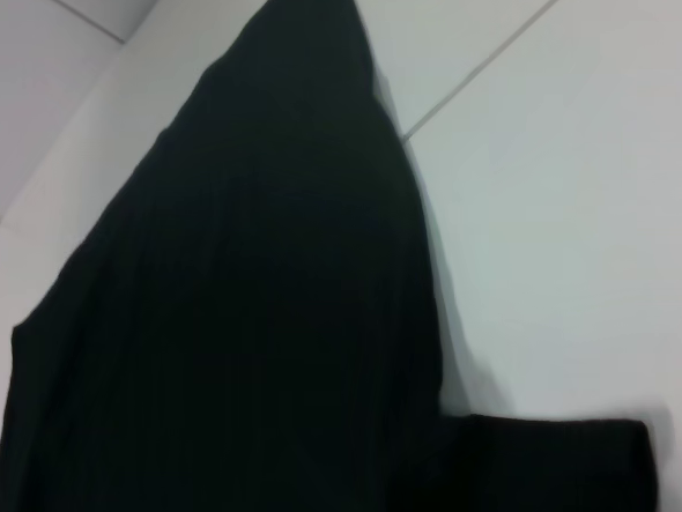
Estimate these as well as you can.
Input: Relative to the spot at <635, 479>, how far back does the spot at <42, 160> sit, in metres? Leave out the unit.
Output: 0.859
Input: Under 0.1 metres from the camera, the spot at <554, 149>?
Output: no
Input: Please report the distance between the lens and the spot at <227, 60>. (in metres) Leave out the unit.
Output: 0.577
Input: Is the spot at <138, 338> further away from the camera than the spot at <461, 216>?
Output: yes
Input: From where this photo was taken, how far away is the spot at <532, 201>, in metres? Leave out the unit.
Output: 0.268
